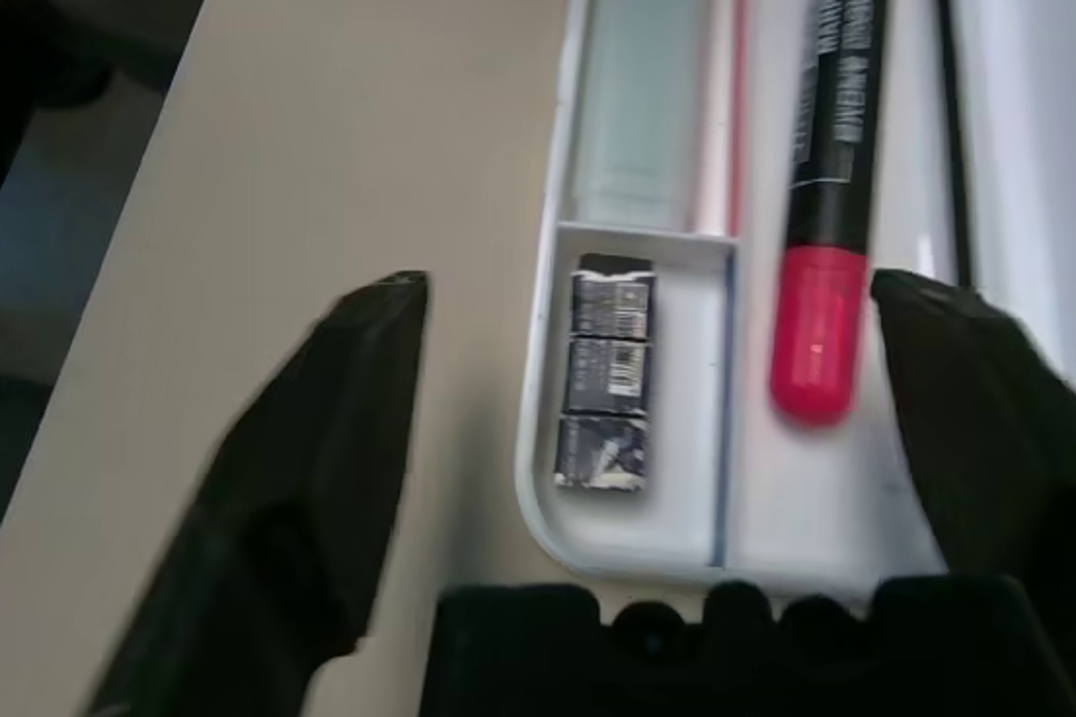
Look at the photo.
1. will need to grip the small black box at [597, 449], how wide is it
To fit around the small black box at [597, 449], the fingers should spread 1.5 cm.
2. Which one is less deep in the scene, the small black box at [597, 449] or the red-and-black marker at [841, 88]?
Between the small black box at [597, 449] and the red-and-black marker at [841, 88], the one that comes first in depth is the small black box.
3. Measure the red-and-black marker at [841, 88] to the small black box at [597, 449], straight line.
Between the red-and-black marker at [841, 88] and the small black box at [597, 449], the distance is 9.1 cm.
